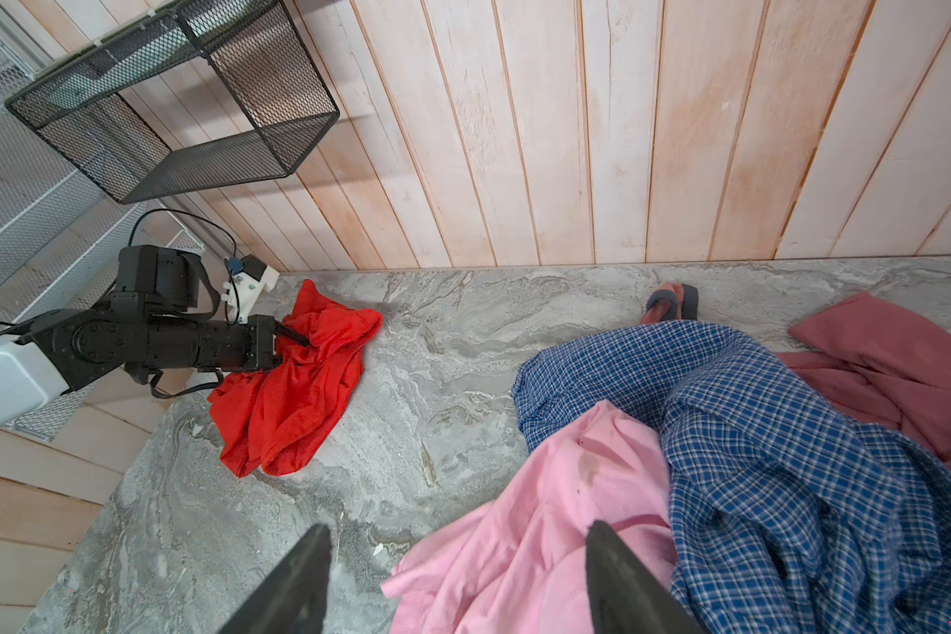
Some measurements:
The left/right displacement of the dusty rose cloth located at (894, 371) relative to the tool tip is 35.8 cm right.
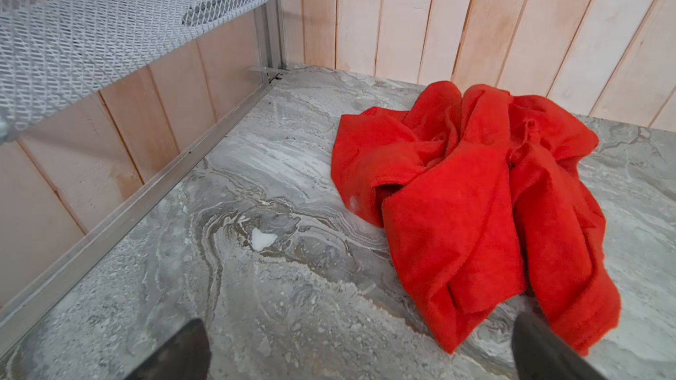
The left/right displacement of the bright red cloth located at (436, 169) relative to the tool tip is 5.2 cm right.
